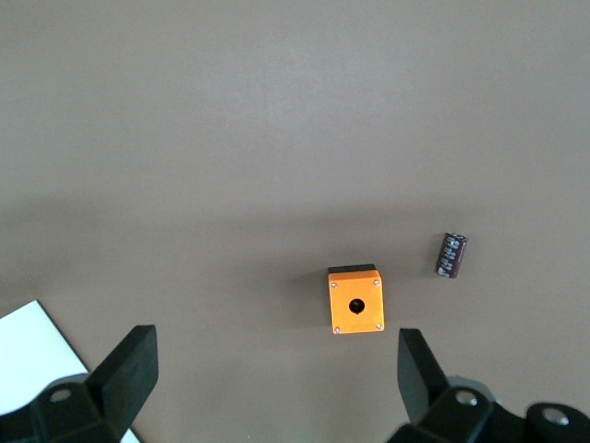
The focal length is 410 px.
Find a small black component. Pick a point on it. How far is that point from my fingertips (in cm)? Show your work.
Where the fingertips would meet: pixel (281, 338), depth ≈ 16.4 cm
Small black component: pixel (451, 254), depth ≈ 60.1 cm
Ahead = object depth - fingertip depth = 60.1 - 16.4 = 43.7 cm
Right of the fingertips ≈ 21.9 cm
Down from the fingertips ≈ 3.7 cm
Total distance = sqrt(ahead^2 + right^2 + down^2) = sqrt(43.7^2 + 21.9^2 + 3.7^2) = 49.0 cm
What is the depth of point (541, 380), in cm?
64.7
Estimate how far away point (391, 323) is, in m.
0.639
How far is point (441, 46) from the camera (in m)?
0.582
